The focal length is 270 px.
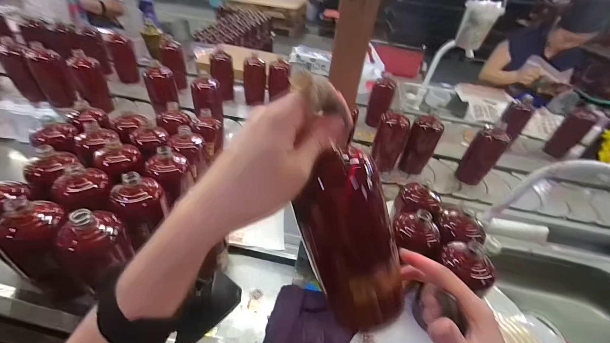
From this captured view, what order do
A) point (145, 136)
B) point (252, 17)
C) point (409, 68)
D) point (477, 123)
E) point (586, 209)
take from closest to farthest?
point (145, 136) → point (586, 209) → point (477, 123) → point (409, 68) → point (252, 17)

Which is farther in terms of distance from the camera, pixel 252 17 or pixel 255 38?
pixel 252 17

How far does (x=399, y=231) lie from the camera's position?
0.455 m

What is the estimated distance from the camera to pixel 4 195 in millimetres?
421

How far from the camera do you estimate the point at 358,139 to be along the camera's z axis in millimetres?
919

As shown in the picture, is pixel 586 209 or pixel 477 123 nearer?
pixel 586 209

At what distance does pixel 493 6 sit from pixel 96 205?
126.0cm

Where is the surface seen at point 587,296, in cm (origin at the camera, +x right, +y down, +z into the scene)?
(71.3, 31.5, 68.1)

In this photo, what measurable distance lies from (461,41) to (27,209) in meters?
1.278

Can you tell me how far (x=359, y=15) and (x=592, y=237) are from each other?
1.065 m

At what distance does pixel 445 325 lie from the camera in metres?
0.206

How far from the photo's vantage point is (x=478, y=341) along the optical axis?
0.764 feet

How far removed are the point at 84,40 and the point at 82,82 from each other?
397 mm

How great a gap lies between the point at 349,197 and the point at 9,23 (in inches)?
64.49

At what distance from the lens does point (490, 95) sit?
1.460 meters

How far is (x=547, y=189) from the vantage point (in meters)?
0.898

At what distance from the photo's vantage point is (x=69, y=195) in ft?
1.461

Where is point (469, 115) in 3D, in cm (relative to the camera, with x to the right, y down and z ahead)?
(75.8, -25.6, 124.2)

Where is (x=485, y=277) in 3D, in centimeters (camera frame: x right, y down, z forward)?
(26.5, 15.6, 39.7)

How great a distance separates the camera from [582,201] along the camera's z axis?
2.693 feet

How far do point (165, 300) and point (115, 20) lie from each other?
234.6 cm

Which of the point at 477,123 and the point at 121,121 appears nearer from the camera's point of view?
the point at 121,121

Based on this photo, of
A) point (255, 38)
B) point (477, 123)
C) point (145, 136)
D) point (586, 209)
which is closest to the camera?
point (145, 136)
